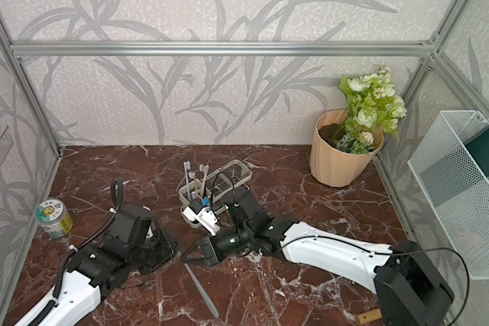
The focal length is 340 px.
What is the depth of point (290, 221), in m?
0.647
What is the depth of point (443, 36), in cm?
92.2
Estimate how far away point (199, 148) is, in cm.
123.9
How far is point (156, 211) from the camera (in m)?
1.059
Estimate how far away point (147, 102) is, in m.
1.130
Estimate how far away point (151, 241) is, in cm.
69.0
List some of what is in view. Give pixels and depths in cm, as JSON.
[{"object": "peach ribbed flower pot", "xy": [333, 166], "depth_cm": 102.9}, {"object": "green white artificial flowers", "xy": [374, 108], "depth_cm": 93.3}]
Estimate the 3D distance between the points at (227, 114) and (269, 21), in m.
0.334
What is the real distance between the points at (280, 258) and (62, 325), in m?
0.383
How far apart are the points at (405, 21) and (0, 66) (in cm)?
112.5
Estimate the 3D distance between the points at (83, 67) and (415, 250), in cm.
95.8
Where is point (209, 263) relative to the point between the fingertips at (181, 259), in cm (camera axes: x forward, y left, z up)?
-7.1, -6.5, 0.8
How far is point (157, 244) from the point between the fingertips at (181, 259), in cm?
10.8
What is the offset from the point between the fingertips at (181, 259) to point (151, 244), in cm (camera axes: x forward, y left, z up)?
-10.0, 5.3, 5.5
